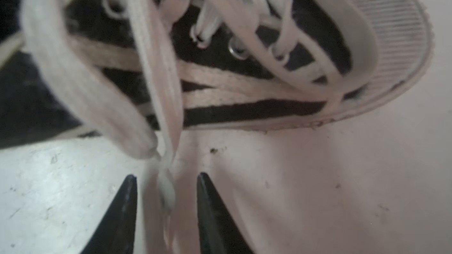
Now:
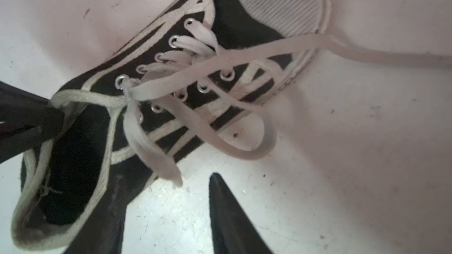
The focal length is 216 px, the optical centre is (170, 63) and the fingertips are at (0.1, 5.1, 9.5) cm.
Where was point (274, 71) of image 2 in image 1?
[335, 93]
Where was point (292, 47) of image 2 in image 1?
[367, 79]
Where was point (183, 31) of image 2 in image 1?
out of view
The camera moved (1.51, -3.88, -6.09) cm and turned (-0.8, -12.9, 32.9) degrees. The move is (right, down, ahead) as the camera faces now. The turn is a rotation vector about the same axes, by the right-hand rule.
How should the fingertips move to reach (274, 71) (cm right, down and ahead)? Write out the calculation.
Same point in image 1: (335, 93)
Lens distortion: small
Without the rotation = (335, 93) rotated by (0.8, 12.9, -32.9) degrees = (413, -36)
Shift in x = 413 - 274 = 139 px
Pixels from centre = 413 - 170 = 243 px
Depth = (focal length × move right - pixels from centre × move ahead) / shift = (216 × 1.51 - 243 × (-6.09)) / 139 = (326.16 - (-1479.87)) / 139 = 1806.03 / 139 = 13.0 cm
Right of the camera = (x - centre x) × depth / focal length = (274 - 170) × 13.0 / 216 = 6.3 cm
Down from the camera = (y - centre y) × depth / focal length = (71 - 63) × 13.0 / 216 = 0.5 cm
Offset = (right, down, depth) - fingertips = (6.3, 0.5, 13.0) - (0.1, 5.1, 9.5) = (6.2, -4.6, 3.5) cm
Between the fingers? no
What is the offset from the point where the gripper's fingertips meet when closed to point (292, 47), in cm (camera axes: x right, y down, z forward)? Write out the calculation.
Same point in image 1: (367, 79)
Lens distortion: small
Without the rotation = (367, 79) rotated by (0.8, 12.9, -32.9) degrees = (446, -77)
Shift in x = 446 - 292 = 154 px
Pixels from centre = 446 - 170 = 276 px
Depth = (focal length × move right - pixels from centre × move ahead) / shift = (216 × 1.51 - 276 × (-6.09)) / 154 = (326.16 - (-1680.84)) / 154 = 2007 / 154 = 13.0 cm
Right of the camera = (x - centre x) × depth / focal length = (292 - 170) × 13.0 / 216 = 7.3 cm
Down from the camera = (y - centre y) × depth / focal length = (47 - 63) × 13.0 / 216 = -1.0 cm
Offset = (right, down, depth) - fingertips = (7.3, -1.0, 13.0) - (0.1, 5.1, 9.5) = (7.2, -6.1, 3.5) cm
Between the fingers? no
